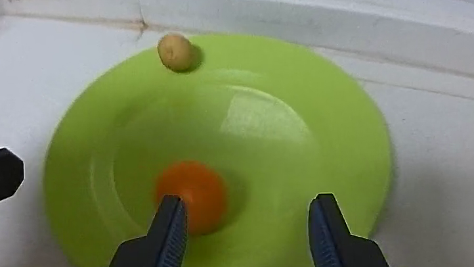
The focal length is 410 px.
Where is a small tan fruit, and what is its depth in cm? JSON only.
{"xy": [176, 50], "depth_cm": 30.4}
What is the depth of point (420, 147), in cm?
25.8
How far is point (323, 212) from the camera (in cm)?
10.5
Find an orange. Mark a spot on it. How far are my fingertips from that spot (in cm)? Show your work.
Where the fingertips would meet: at (250, 207), depth: about 12.9 cm
Orange: at (196, 191), depth: about 20.2 cm
Forward = object depth - fingertip depth = 20.2 - 12.9 = 7.3 cm
Right of the fingertips: about -2.7 cm
Down from the fingertips: about 1.2 cm
Straight-line distance = sqrt(forward^2 + right^2 + down^2) = sqrt(7.3^2 + (-2.7)^2 + 1.2^2) = 7.9 cm
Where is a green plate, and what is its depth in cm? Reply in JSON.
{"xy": [308, 118], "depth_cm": 27.1}
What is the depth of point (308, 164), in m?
0.246
